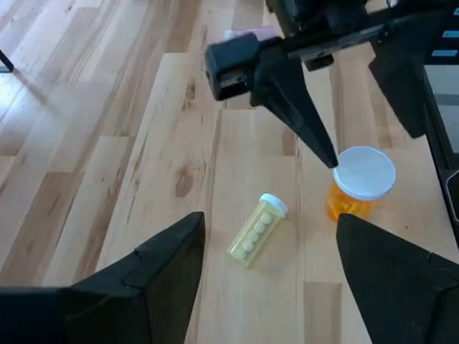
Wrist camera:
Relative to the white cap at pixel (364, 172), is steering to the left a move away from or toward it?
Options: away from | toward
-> away from
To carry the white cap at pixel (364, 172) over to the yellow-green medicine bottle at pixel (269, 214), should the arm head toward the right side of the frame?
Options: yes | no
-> no
